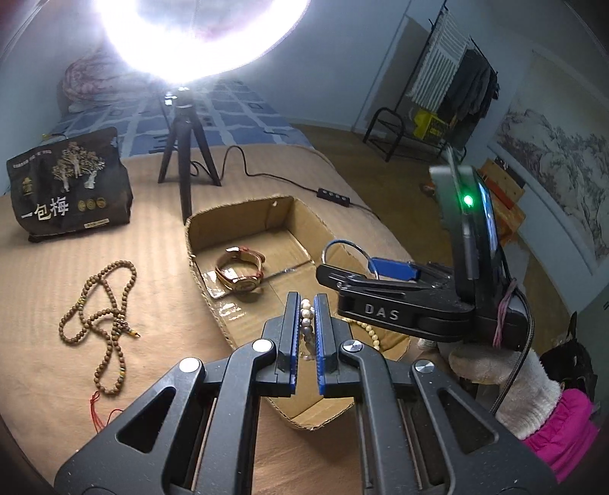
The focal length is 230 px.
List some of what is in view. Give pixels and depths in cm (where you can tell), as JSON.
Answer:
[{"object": "black tripod", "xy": [187, 160], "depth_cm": 30.0}, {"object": "open cardboard box", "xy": [244, 211], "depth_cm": 31.2}, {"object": "long brown bead necklace", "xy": [110, 301]}, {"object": "black printed bag", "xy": [69, 190]}, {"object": "white pearl necklace", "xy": [306, 318]}]

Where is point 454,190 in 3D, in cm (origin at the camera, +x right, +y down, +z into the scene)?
(8.4, -2.8, 11.1)

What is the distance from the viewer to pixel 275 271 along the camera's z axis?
1.032 ft

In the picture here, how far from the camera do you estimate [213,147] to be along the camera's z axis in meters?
0.510

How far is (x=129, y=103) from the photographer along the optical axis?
63.9 centimetres

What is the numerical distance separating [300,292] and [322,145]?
4.888 ft

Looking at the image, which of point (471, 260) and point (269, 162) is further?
point (269, 162)

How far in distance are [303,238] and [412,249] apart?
86.8 centimetres

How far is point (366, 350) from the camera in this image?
0.075m

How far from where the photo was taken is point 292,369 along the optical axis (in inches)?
2.78

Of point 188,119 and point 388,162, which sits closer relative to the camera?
point 188,119

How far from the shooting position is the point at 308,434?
0.184 metres

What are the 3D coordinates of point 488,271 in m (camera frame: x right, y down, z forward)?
(0.100, 0.017, 0.098)

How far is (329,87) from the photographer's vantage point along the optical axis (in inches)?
63.61

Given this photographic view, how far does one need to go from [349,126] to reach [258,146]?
1.758 meters

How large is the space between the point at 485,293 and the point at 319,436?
0.217 meters

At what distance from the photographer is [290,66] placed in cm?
134.9

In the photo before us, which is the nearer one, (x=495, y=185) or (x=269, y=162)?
(x=269, y=162)
